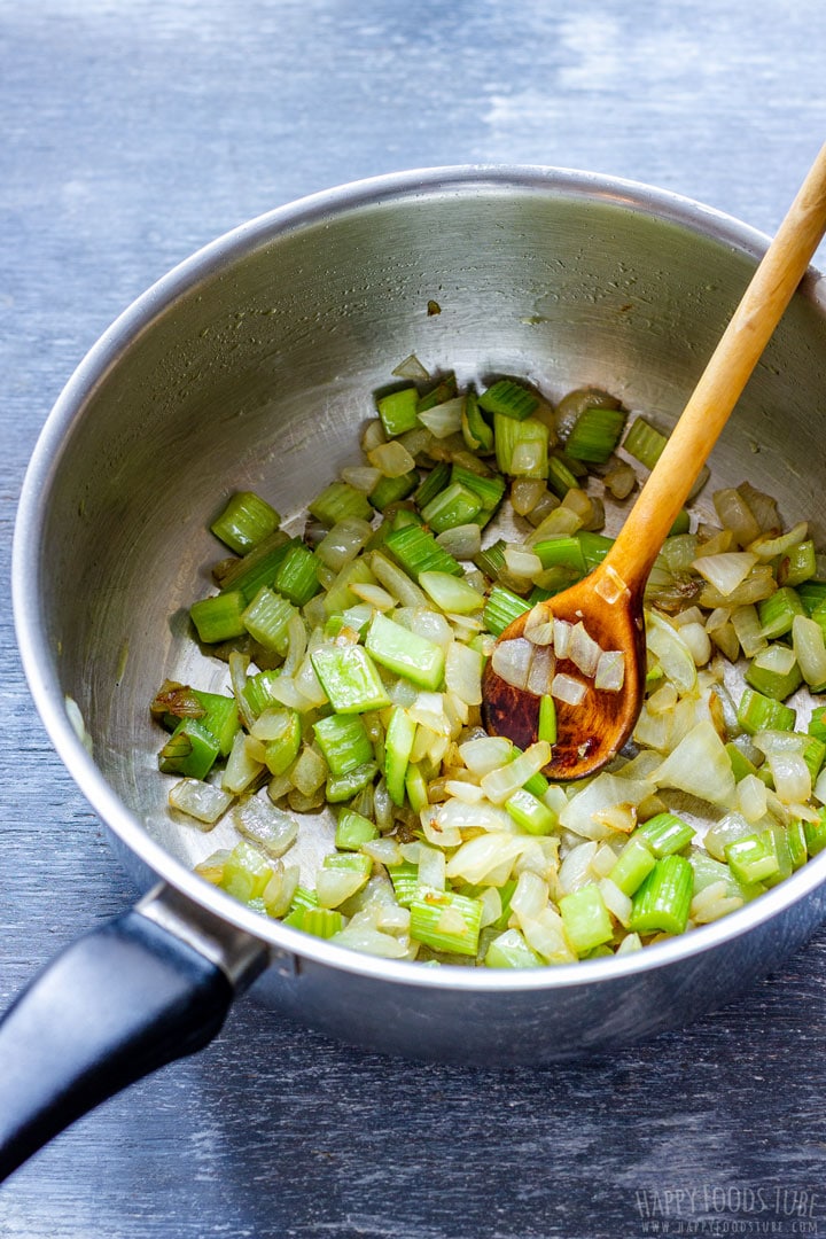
Question: What's the green celery piece @ 398,753's width? [centimeters]
Answer: roughly 0.7 cm

Question: How far does the green celery piece @ 398,753 lie from the point of view of this shot? [centimeters]
Answer: roughly 48.1 cm

